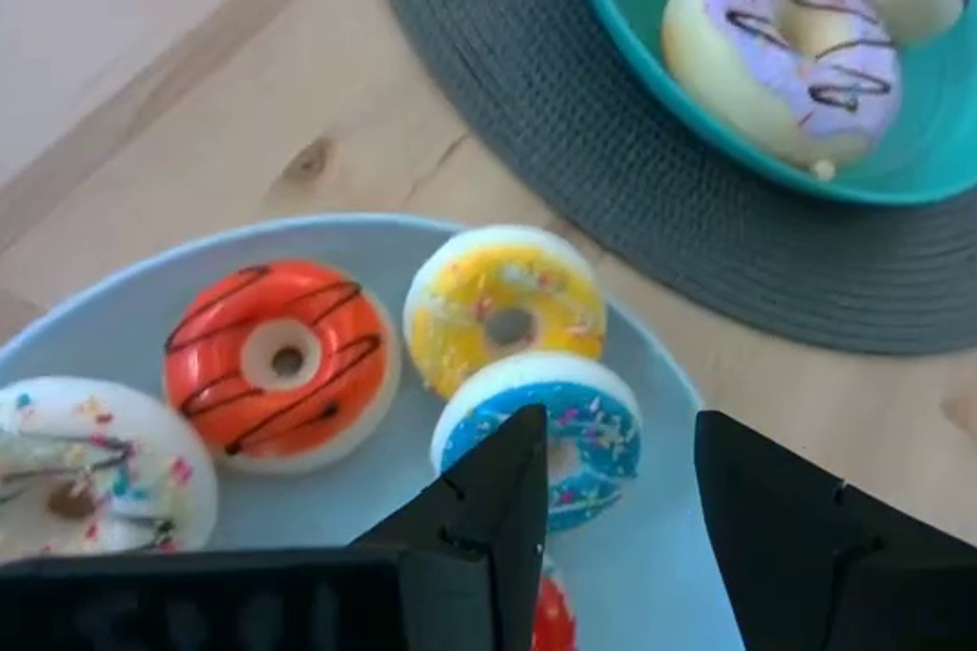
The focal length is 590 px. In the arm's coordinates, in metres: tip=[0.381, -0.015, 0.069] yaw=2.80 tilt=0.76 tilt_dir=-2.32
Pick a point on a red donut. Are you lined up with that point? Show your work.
Red donut: at (550, 617)
Spot straight below the gripper: (593, 447)
Offset right in the picture ≈ -0.003 m
Offset up in the picture ≈ -0.035 m
Picture right, in the arm's axes = (cos(yaw), sin(yaw)) = (cos(2.80), sin(2.80)) = (-0.942, 0.335)
Picture up, in the arm's axes = (-sin(yaw), cos(yaw)) = (-0.335, -0.942)
Move = offset right × picture right + offset up × picture up = -0.003 × (-0.942, 0.335) + (-0.035) × (-0.335, -0.942) = (0.015, 0.032) m
Target = tip + move = (0.381, -0.015) + (0.015, 0.032) = (0.396, 0.017) m
Length of the move = √(0.015² + 0.032²) = 0.035 m
Lined up (within 0.02 m)? 0.035 ≥ 0.02, so no
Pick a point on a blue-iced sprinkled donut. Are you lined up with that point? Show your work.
Blue-iced sprinkled donut: at (567, 431)
Spot straight below the gripper: (593, 447)
Offset right in the picture ≈ -0.005 m
Offset up in the picture ≈ 0.003 m
Picture right, in the arm's axes = (cos(yaw), sin(yaw)) = (cos(2.80), sin(2.80)) = (-0.942, 0.335)
Picture up, in the arm's axes = (-sin(yaw), cos(yaw)) = (-0.335, -0.942)
Move = offset right × picture right + offset up × picture up = -0.005 × (-0.942, 0.335) + 0.003 × (-0.335, -0.942) = (0.004, -0.005) m
Target = tip + move = (0.381, -0.015) + (0.004, -0.005) = (0.385, -0.020) m
Length of the move = √(0.004² + (-0.005)²) = 0.006 m
Lined up (within 0.02 m)? 0.006 < 0.02, so yes
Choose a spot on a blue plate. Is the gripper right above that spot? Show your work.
Blue plate: at (102, 315)
Spot straight below the gripper: (593, 447)
Offset right in the picture ≈ -0.104 m
Offset up in the picture ≈ 0.028 m
Picture right, in the arm's axes = (cos(yaw), sin(yaw)) = (cos(2.80), sin(2.80)) = (-0.942, 0.335)
Picture up, in the arm's axes = (-sin(yaw), cos(yaw)) = (-0.335, -0.942)
Move = offset right × picture right + offset up × picture up = -0.104 × (-0.942, 0.335) + 0.028 × (-0.335, -0.942) = (0.089, -0.061) m
Target = tip + move = (0.381, -0.015) + (0.089, -0.061) = (0.470, -0.076) m
Length of the move = √(0.089² + (-0.061)²) = 0.108 m
Lined up (within 0.02 m)? 0.108 ≥ 0.02, so no
